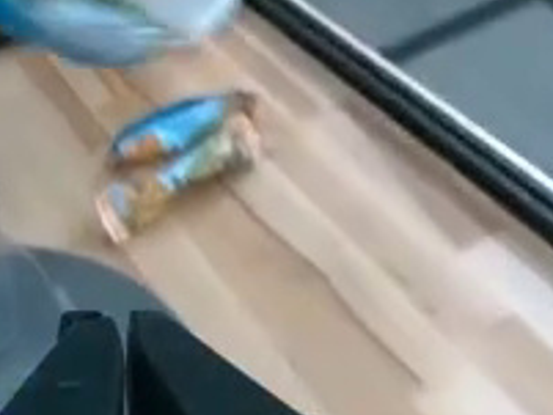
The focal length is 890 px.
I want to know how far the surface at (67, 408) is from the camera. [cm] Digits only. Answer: 7.7
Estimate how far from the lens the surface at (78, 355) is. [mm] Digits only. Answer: 90
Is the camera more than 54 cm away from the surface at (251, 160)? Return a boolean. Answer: true
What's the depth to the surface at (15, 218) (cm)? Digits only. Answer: 67.7
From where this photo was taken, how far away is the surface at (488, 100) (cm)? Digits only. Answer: 201.2
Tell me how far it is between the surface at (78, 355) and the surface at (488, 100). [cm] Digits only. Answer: 198.7
